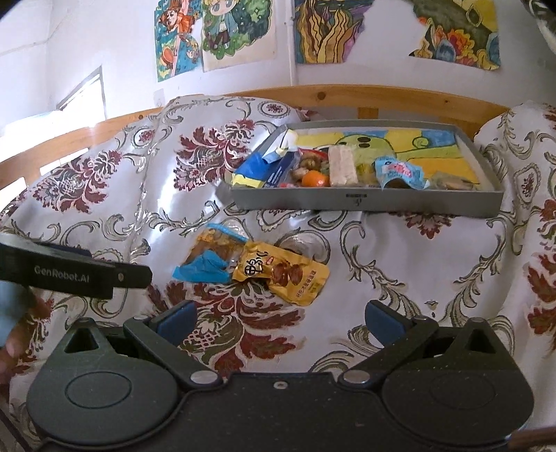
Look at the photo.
Checking: how far is the spot at x=319, y=255 from my camera right now? A rough figure will do. Use a full sentence.
From the lens, the spot at x=319, y=255 is about 280 mm away.
which is nearer, the spot at x=360, y=282 or the spot at x=400, y=73
Use a full sentence.
When the spot at x=360, y=282 and the spot at x=400, y=73 are compared by distance to the camera, the closer is the spot at x=360, y=282.
Compared with the spot at x=90, y=115, is the spot at x=76, y=257 farther from the camera?
no
